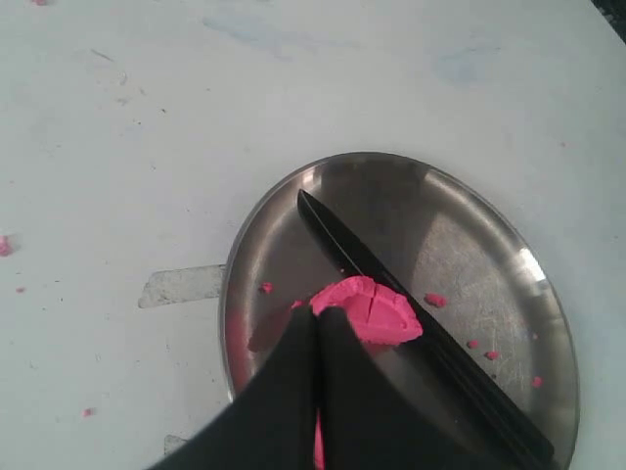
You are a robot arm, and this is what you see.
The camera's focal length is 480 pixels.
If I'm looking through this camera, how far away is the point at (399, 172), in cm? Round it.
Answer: 37
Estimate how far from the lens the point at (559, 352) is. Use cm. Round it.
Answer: 35
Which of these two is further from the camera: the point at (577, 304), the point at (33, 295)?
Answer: point at (577, 304)
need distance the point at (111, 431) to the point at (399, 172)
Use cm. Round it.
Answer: 25
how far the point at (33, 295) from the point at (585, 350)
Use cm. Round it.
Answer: 38
